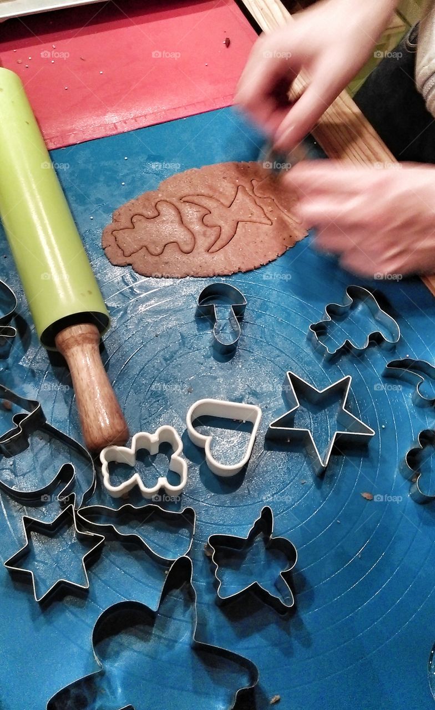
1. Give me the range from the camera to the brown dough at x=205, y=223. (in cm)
around 73.8cm
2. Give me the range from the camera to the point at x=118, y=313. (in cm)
around 69.4cm
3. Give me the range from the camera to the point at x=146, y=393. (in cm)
around 65.8cm
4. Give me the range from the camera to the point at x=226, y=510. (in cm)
around 61.5cm
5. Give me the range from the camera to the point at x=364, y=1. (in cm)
around 68.9cm
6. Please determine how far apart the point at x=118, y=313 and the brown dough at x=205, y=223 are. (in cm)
around 12.2cm
